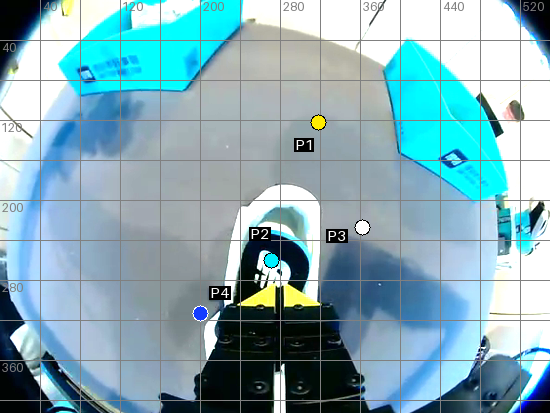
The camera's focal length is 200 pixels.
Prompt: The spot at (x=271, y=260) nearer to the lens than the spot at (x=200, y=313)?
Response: Yes

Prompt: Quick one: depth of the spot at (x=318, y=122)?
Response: 29.3 cm

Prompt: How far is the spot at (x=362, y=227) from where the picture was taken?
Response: 26.3 cm

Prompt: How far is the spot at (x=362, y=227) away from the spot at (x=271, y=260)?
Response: 17.7 cm

